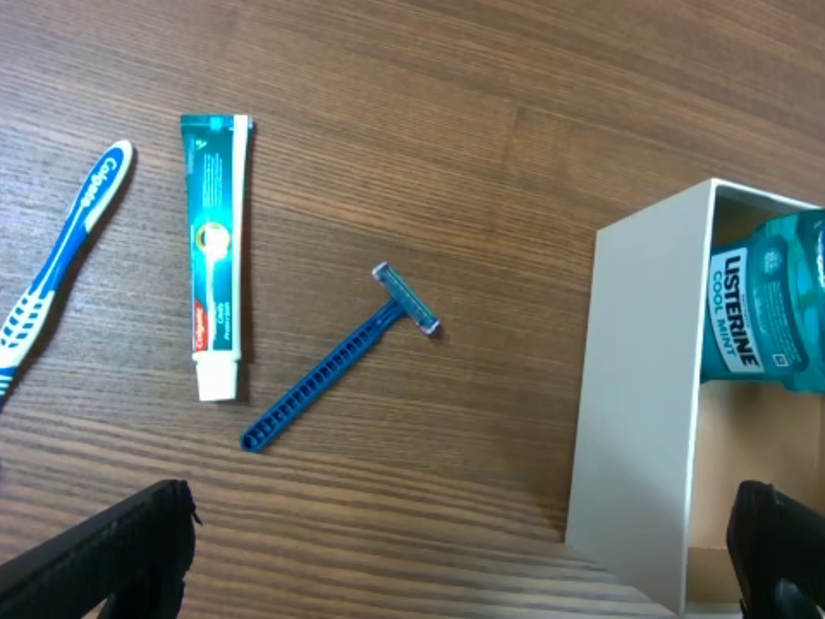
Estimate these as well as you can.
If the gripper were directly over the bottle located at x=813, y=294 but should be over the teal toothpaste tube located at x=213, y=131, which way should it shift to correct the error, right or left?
left
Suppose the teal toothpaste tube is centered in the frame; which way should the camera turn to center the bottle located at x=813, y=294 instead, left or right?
right
